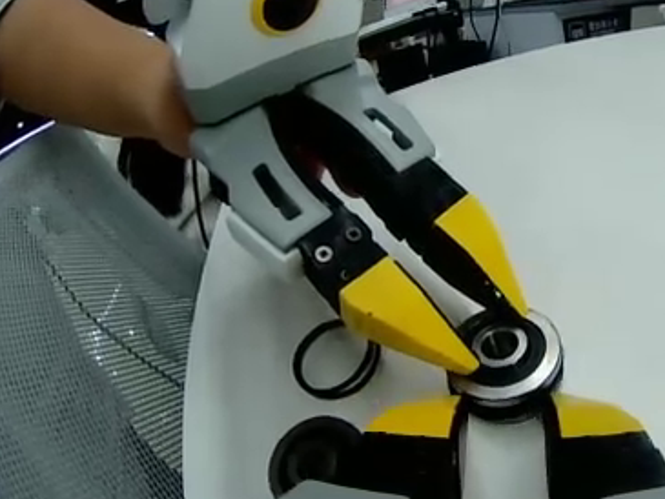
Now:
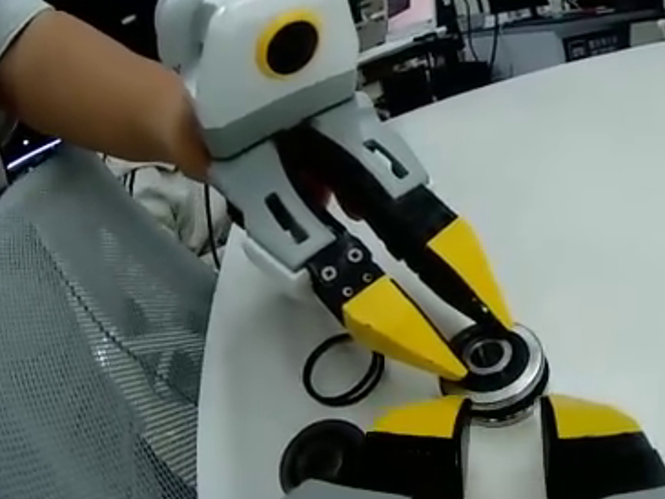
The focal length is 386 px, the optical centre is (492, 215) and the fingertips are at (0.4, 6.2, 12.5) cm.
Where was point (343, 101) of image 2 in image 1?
[342, 67]
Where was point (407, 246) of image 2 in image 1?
[411, 225]
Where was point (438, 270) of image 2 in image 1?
[446, 251]
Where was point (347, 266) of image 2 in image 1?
[344, 246]
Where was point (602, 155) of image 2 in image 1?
[610, 135]
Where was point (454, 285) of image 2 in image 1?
[464, 267]
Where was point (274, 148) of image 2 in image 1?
[264, 115]
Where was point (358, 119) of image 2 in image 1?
[358, 86]
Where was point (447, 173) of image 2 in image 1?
[450, 149]
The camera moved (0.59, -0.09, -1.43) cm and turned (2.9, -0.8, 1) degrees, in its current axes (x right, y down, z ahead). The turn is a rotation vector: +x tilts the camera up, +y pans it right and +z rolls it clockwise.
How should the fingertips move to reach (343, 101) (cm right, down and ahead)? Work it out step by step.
In image 1: (342, 67)
Lens distortion: too large to triangulate
Estimated depth ≈ 15.5 cm
Right of the camera ≈ -6.5 cm
Down from the camera ≈ -5.0 cm
From the fingertips = (right, down, depth) - fingertips = (-6.5, -5.0, 15.5) - (0.4, 6.2, 12.5) = (-6.9, -11.2, 3.0) cm
Between the fingers? no
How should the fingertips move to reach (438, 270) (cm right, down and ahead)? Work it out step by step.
In image 1: (446, 251)
Lens distortion: too large to triangulate
Estimated depth ≈ 15.1 cm
Right of the camera = (x - centre x) * depth / focal length = (438 - 492) * 15.1 / 386 = -2.1 cm
Down from the camera = (y - centre y) * depth / focal length = (270 - 215) * 15.1 / 386 = 2.2 cm
From the fingertips = (right, down, depth) - fingertips = (-2.1, 2.2, 15.1) - (0.4, 6.2, 12.5) = (-2.5, -4.0, 2.6) cm
Between the fingers? no
